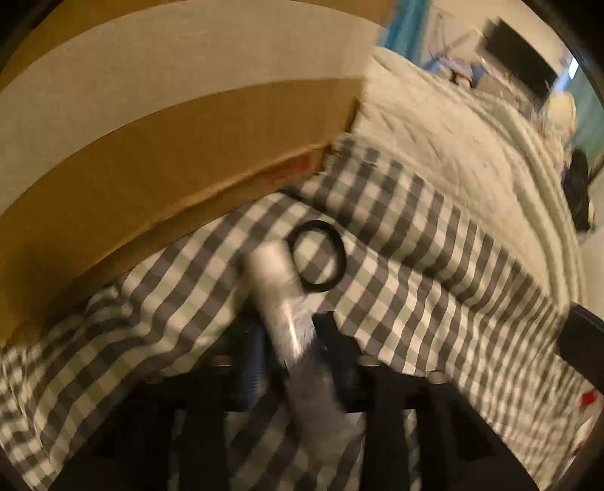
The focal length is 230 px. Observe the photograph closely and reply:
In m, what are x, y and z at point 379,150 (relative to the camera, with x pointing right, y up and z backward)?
(0.072, 0.091, -0.175)

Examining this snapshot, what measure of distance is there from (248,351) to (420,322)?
0.382 ft

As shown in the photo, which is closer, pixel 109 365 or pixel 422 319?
pixel 109 365

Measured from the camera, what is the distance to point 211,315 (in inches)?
4.63

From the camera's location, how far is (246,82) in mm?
71

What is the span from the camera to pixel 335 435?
0.084m

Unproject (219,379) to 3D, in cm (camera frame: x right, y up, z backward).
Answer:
(-2.6, -4.1, -6.8)

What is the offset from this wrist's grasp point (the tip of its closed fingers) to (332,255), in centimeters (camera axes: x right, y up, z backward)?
(2.3, 3.6, -1.2)

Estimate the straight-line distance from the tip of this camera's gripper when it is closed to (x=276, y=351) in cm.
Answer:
3.3

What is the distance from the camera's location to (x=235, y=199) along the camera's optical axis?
13.8 cm

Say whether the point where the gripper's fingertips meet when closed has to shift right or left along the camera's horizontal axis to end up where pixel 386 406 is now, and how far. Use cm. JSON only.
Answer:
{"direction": "right", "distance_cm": 2.7}

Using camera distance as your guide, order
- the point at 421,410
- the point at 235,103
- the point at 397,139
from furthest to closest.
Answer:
the point at 397,139, the point at 235,103, the point at 421,410

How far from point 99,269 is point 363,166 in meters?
0.196

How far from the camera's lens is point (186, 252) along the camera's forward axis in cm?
13.1

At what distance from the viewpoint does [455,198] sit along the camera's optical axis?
17.0cm

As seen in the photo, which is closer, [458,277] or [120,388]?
[120,388]

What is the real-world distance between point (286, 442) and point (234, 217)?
0.136m

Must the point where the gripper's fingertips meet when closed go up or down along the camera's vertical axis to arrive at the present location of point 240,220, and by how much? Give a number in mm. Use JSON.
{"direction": "up", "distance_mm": 58}

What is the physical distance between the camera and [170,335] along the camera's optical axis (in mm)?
105

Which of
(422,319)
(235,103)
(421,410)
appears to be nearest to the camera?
(421,410)

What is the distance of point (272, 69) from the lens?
0.072m

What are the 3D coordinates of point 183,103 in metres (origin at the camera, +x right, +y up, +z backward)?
(-0.041, 0.055, -0.063)

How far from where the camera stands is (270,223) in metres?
0.149

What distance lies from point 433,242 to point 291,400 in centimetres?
14.3

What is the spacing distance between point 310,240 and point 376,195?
63 millimetres

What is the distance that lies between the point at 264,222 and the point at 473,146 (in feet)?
1.098

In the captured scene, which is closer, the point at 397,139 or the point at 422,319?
the point at 422,319
